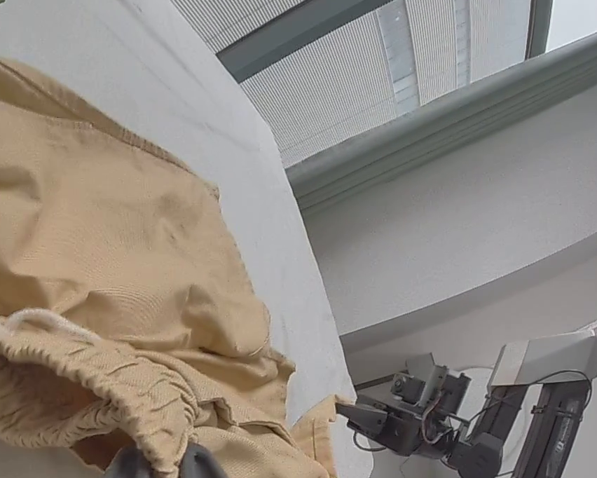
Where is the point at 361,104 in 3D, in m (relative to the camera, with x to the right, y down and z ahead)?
(0.340, -0.659, 1.843)

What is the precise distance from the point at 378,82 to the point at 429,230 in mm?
846

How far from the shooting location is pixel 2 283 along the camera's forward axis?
0.425 ft

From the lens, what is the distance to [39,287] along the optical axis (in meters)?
0.147

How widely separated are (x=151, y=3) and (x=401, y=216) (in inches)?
69.92

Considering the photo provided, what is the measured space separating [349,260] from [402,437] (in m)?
1.760

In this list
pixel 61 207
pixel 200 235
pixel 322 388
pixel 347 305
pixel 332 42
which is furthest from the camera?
pixel 347 305

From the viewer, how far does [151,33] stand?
1.906 feet

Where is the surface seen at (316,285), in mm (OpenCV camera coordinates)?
(56, 138, 1123)

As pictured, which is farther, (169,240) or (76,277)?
(169,240)

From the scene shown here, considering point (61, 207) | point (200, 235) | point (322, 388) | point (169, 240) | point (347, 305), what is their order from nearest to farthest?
point (61, 207) → point (169, 240) → point (200, 235) → point (322, 388) → point (347, 305)

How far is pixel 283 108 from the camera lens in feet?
5.555

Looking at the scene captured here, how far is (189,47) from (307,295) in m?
0.707

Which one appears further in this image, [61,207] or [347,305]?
[347,305]

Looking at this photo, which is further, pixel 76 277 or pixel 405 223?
pixel 405 223

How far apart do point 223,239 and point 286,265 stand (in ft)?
1.192

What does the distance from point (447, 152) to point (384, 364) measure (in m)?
1.424

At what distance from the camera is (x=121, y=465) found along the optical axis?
64mm

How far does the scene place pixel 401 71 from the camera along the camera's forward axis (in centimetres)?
173.7

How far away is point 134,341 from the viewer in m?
0.213

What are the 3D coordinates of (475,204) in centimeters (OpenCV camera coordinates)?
(100.4, -19.3, 208.9)

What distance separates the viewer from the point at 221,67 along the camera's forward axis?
1.185m

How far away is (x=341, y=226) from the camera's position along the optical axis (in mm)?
2259
